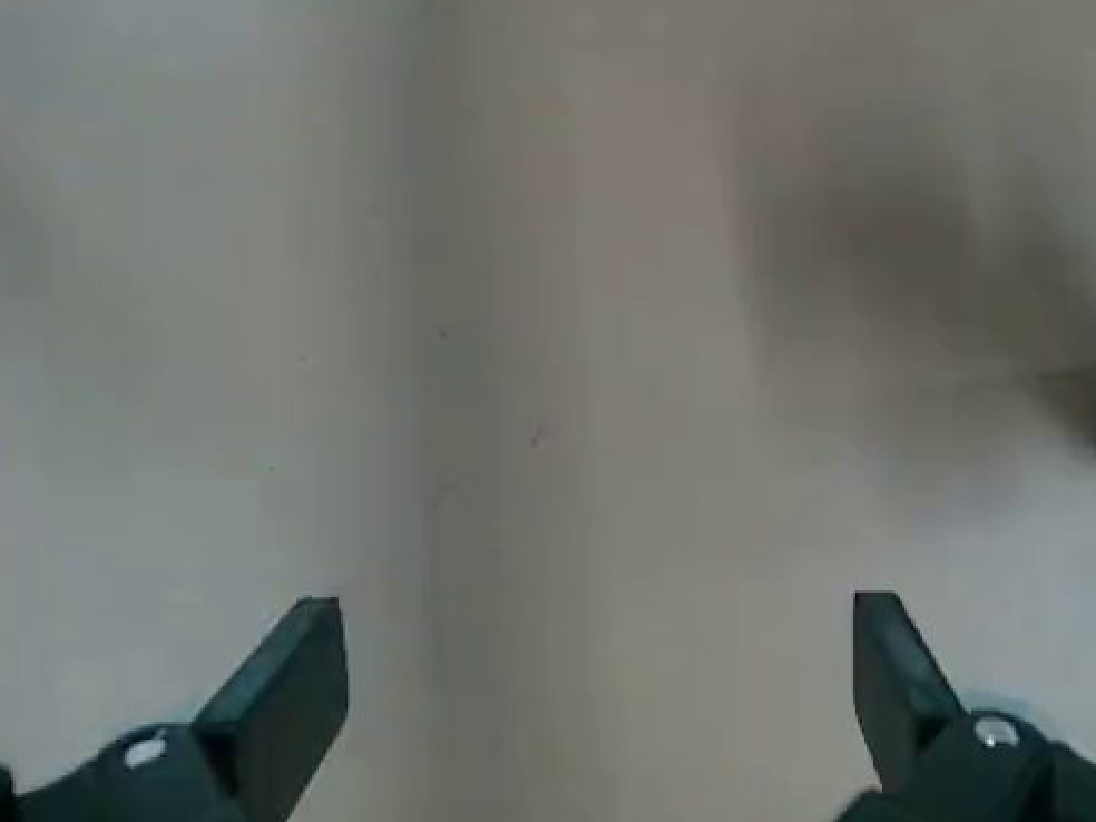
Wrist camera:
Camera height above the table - 25 inches
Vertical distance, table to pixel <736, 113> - 0 inches
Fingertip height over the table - 18 inches
